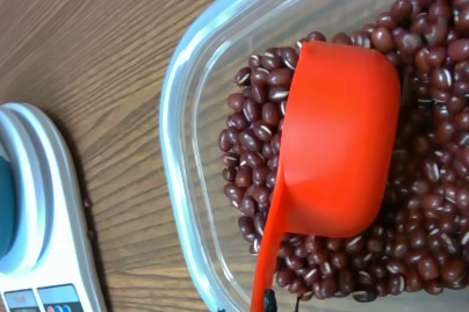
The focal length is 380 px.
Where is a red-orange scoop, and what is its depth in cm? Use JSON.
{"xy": [338, 135], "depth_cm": 9.8}
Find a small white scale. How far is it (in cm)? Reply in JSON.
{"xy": [47, 276], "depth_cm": 30.8}
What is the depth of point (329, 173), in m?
0.099
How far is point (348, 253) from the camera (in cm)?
12.6
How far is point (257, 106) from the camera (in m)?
0.125
